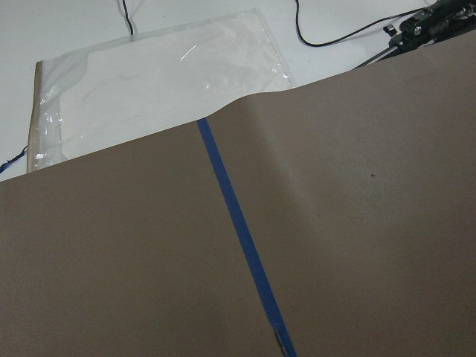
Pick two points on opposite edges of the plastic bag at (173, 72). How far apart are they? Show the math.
Physical size: about 37.5 cm
Edges: (32, 117), (272, 42)
Size in the image = sqrt((272 - 32)^2 + (117 - 42)^2) = 251 px
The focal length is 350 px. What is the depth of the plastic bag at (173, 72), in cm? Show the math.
Depth = focal length * physical size / size in the image = 350 * 37.5 / 251 = 52.3 cm
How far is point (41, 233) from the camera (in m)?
0.299
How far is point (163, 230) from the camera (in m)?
0.290
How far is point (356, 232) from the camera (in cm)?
27.5
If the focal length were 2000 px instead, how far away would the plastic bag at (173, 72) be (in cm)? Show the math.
Depth = focal length * physical size / size in the image = 2000 * 37.5 / 251 = 298.8 cm
